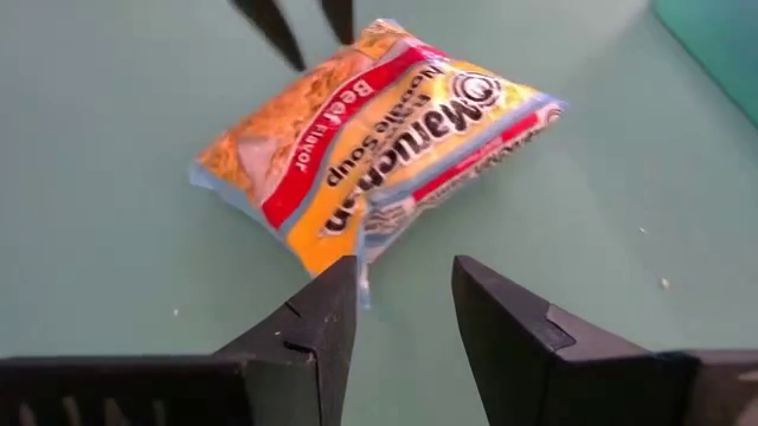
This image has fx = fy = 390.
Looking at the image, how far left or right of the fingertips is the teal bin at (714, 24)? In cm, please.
Right 16.7cm
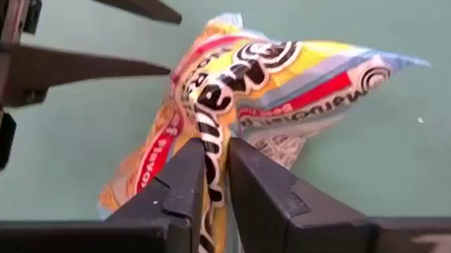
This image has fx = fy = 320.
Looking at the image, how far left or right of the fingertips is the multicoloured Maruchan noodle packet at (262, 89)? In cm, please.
Right 1.3cm
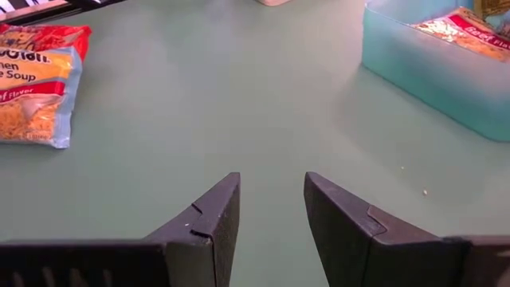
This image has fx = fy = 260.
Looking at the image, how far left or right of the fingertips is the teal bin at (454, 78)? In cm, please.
Right 16.4cm
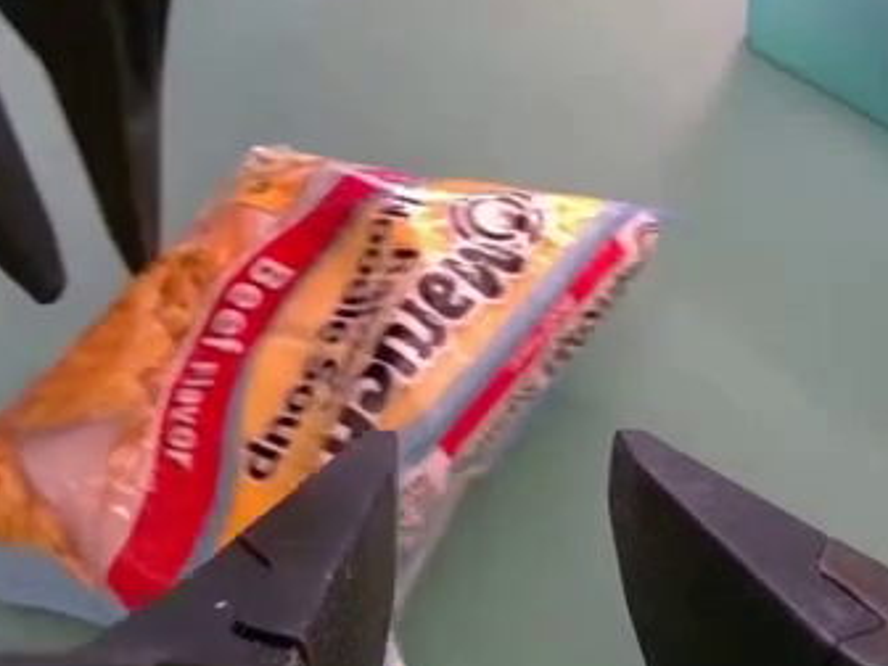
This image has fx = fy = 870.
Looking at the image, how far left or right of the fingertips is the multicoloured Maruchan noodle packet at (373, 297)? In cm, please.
Left 2.5cm
